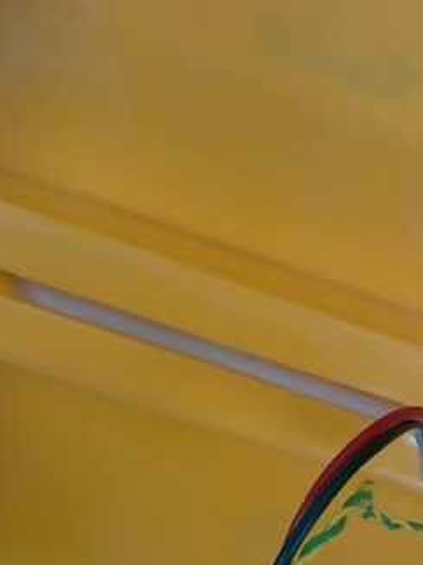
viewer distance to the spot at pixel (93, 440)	9.0 in
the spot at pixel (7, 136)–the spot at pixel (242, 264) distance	3.2 in
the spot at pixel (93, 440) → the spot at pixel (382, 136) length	5.3 in
